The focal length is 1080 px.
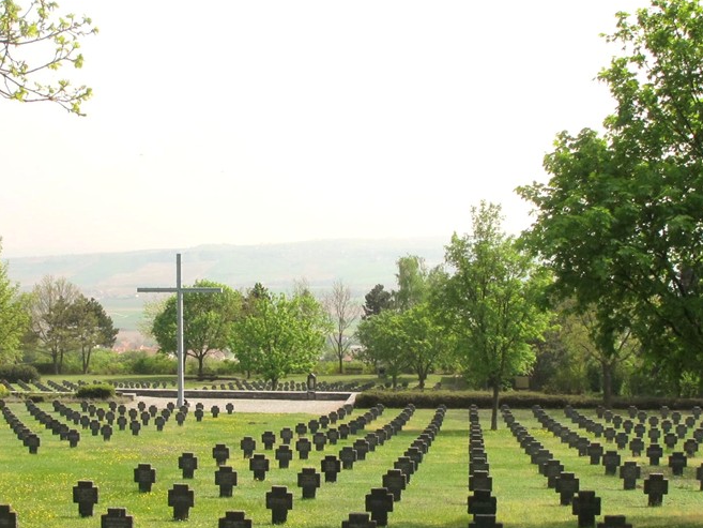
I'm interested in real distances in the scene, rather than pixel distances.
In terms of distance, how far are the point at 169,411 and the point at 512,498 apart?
26159 mm

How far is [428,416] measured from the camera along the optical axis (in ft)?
170

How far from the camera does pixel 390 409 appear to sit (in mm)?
54921

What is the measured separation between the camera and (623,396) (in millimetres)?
57940

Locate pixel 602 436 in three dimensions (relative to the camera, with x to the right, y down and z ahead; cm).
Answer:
(876, 603, 3870)

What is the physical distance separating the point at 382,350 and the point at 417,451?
164 feet

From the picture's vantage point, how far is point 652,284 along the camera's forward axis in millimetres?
17493

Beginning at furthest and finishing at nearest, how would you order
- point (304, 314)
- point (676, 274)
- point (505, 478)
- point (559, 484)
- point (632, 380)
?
point (304, 314), point (632, 380), point (505, 478), point (559, 484), point (676, 274)

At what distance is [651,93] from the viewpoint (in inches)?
706

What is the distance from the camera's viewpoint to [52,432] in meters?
37.2

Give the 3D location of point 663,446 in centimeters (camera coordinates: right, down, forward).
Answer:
(978, 571, 3489)

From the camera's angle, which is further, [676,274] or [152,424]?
[152,424]

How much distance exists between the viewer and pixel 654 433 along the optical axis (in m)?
37.8

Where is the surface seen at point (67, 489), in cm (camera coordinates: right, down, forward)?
(-597, 476, 2238)

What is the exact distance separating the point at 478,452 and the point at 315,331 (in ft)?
145

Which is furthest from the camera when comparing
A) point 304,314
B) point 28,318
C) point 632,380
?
point 304,314

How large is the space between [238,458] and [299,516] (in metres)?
11.0

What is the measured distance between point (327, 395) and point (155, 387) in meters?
15.3

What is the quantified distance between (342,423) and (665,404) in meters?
22.6

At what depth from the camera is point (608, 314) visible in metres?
18.6

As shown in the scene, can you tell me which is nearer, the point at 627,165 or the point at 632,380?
the point at 627,165

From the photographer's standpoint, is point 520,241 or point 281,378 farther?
point 281,378

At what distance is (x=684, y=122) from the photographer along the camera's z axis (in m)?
18.2
